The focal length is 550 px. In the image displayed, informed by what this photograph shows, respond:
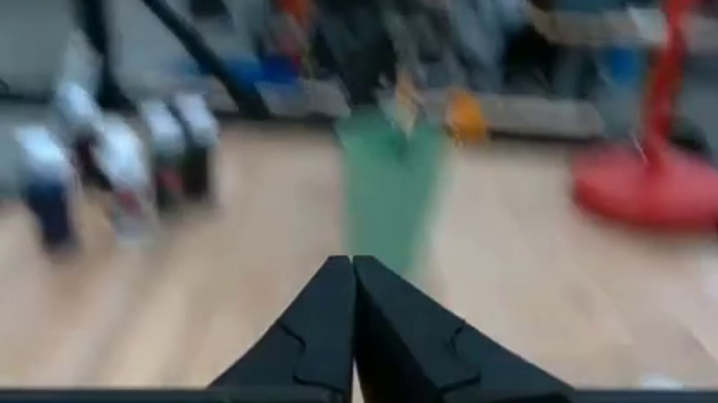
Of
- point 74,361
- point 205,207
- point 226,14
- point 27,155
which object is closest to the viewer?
point 74,361

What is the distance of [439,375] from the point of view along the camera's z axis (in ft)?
0.207

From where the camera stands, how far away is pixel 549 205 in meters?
0.612

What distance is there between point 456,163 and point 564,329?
29.3 centimetres

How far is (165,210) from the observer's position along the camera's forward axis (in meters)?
0.512

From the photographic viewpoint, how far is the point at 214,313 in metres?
0.408

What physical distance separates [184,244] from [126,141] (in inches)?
4.11

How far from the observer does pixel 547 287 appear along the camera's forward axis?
1.585 feet

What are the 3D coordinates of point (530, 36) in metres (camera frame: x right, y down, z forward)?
(0.713, -0.699, 2.379)

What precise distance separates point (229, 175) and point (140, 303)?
0.230m

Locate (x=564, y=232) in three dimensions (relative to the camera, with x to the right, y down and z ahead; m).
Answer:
(0.199, 0.030, 0.565)

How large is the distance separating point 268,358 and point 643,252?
55.6 centimetres

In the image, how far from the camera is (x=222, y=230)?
19.96 inches

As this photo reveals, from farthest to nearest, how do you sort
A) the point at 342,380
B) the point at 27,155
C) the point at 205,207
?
the point at 205,207 > the point at 27,155 > the point at 342,380

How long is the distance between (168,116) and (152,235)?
0.367 ft

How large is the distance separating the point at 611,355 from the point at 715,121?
3.503 meters

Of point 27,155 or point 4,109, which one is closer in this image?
point 27,155

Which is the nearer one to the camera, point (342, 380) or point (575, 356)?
point (342, 380)

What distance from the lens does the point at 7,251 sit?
1.457ft

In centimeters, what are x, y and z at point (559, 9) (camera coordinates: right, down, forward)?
(73.4, -71.6, 210.4)

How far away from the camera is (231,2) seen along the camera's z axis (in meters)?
2.633

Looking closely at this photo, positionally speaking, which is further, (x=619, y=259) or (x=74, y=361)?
(x=619, y=259)

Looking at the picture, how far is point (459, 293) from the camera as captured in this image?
0.463 meters
